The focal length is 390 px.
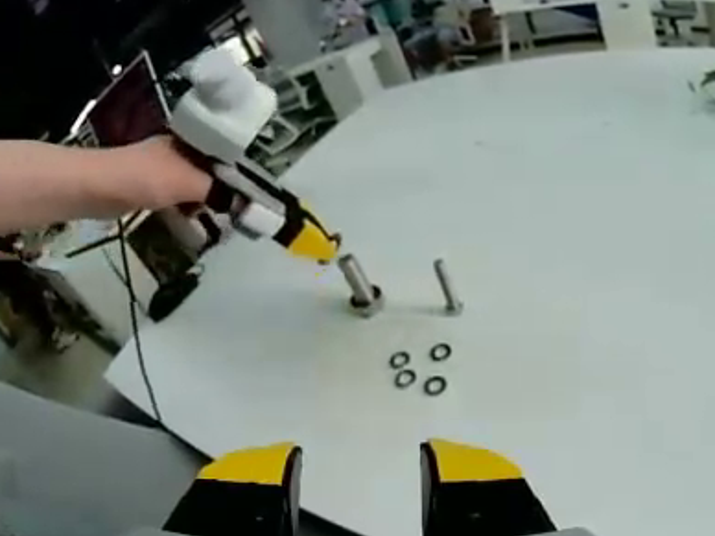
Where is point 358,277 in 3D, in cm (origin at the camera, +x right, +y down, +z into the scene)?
(0.1, 0.9, 38.6)

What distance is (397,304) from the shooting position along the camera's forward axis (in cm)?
39.9

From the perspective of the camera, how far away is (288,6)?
4561mm

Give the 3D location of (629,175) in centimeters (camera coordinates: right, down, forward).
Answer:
(33.9, -11.5, 39.1)

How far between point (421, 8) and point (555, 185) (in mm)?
4841

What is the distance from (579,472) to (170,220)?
2404 millimetres

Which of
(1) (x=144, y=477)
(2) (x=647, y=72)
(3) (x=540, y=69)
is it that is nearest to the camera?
(1) (x=144, y=477)

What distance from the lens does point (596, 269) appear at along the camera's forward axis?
1.040 ft

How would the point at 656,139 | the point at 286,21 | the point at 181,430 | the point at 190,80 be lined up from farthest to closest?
the point at 286,21
the point at 656,139
the point at 181,430
the point at 190,80

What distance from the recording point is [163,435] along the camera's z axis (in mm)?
378

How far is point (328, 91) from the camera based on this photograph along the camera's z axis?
3.378 metres

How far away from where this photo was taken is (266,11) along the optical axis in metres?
4.583

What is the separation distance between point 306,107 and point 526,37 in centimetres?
297.6

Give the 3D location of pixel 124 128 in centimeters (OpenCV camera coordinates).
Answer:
(-55.1, -33.7, 76.6)

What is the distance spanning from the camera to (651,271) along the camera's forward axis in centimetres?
28.2

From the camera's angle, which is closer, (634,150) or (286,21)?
(634,150)

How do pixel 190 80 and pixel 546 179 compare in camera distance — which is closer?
pixel 190 80

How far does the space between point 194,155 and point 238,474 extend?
0.248m

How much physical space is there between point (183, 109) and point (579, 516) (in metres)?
0.380

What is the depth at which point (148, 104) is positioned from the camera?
27.15 inches

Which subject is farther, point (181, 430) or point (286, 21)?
point (286, 21)

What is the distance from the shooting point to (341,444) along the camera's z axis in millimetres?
294

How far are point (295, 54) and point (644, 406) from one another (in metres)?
5.805
